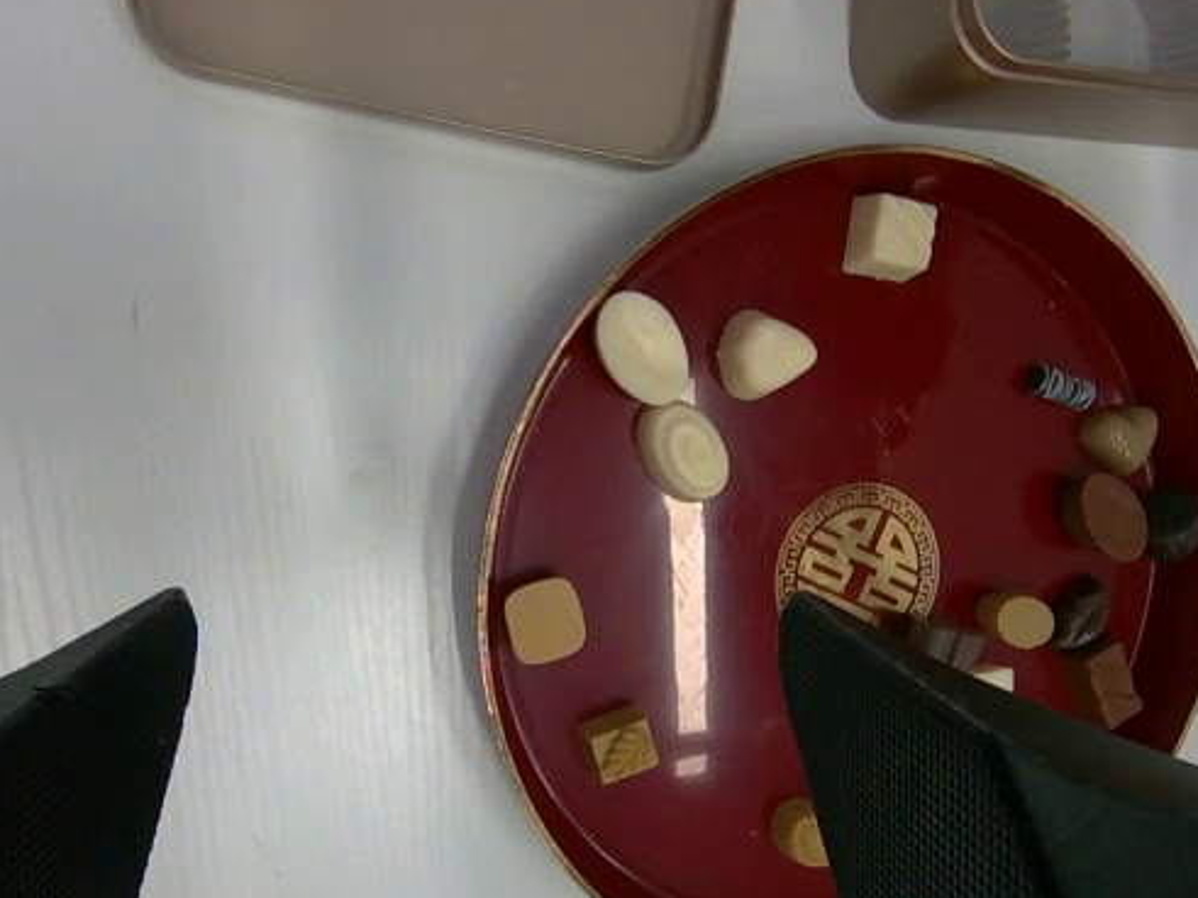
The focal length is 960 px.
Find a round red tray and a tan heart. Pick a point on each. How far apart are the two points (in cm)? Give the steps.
Round red tray: pixel (913, 428), depth ≈ 35.5 cm
Tan heart: pixel (1116, 435), depth ≈ 36.6 cm
Offset across the image ≈ 8.4 cm
Depth offset = 36.6 - 35.5 = 1.1 cm
Straight-line distance = sqrt(offset across the image^2 + depth offset^2) = sqrt(8.4^2 + 1.1^2) = 8.5 cm
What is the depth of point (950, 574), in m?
0.366
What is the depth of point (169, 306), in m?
0.291
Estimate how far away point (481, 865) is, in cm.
33.7
